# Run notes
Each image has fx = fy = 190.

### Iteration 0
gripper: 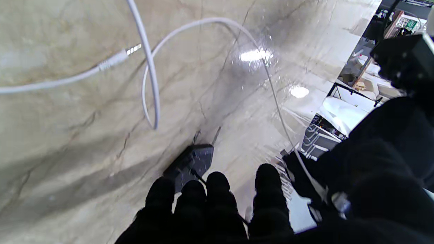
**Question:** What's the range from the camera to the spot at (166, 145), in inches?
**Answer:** 9.5 inches.

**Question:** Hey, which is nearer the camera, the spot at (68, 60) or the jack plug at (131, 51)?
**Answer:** The spot at (68, 60).

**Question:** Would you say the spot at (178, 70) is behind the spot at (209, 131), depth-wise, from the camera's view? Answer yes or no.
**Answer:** No.

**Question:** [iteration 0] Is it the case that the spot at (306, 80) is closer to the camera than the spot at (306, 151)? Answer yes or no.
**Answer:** Yes.


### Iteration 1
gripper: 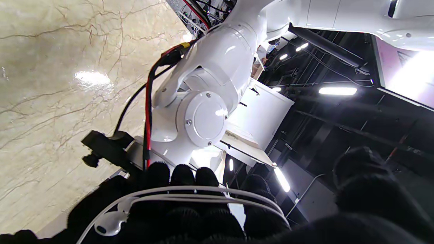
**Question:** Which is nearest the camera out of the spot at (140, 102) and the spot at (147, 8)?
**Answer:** The spot at (147, 8).

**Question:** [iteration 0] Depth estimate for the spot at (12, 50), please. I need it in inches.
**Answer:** 3.9 inches.


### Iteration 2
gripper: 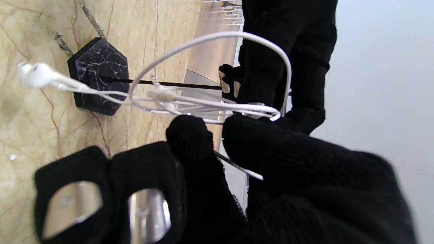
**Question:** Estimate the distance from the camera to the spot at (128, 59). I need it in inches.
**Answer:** 11.9 inches.


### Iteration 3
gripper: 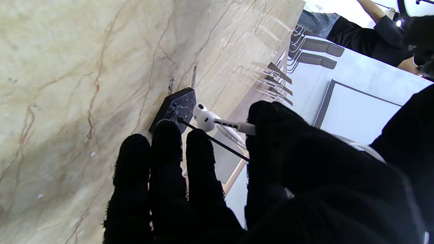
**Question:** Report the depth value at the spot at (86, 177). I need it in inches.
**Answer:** 7.7 inches.

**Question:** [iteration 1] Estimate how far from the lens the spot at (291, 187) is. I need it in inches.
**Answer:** 146.0 inches.

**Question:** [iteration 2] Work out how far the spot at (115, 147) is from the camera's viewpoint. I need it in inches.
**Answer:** 11.7 inches.

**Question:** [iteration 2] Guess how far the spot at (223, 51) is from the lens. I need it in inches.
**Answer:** 26.4 inches.

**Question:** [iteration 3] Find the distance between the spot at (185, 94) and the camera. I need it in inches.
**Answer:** 10.6 inches.

